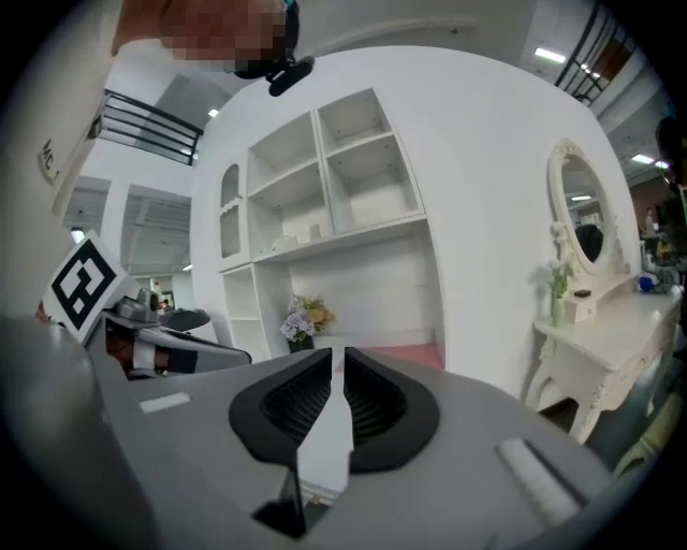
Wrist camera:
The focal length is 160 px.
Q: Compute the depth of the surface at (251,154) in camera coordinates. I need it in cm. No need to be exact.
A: 64
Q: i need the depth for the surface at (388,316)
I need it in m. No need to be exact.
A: 0.69
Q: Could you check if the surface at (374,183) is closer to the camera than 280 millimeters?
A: No
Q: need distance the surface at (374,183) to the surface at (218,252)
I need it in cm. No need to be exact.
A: 83
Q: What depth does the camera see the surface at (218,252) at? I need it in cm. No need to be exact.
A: 70
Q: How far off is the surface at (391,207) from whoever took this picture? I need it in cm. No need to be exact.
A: 65
